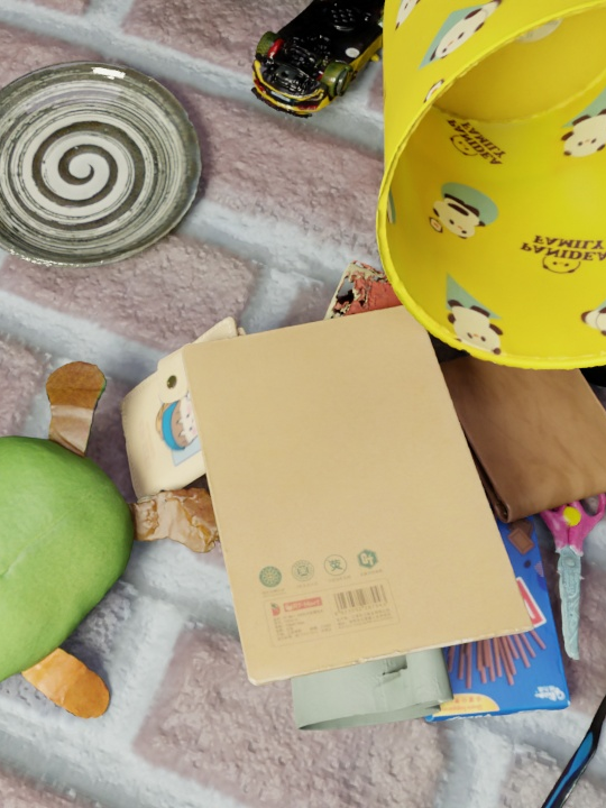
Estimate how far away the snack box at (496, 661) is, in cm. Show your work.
Edges: (499, 521), (499, 715)
Actual span ≈ 12.1 cm
Span in the image = 715 - 521 = 194 px
Focal length ≈ 1030 px
Distance from the camera = focal length * actual span / span in the image = 1030 * 12.1 / 194 = 64.2 cm
